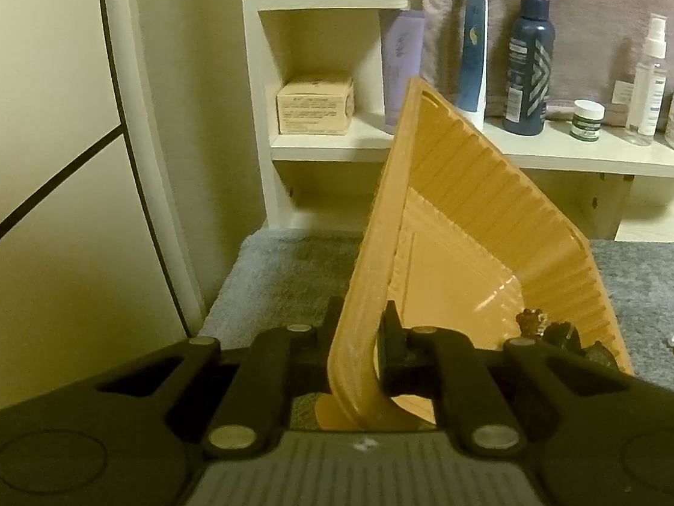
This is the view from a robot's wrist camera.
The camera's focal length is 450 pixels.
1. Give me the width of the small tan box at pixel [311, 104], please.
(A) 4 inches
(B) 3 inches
B
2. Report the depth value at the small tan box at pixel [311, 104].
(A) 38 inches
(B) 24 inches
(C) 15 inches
C
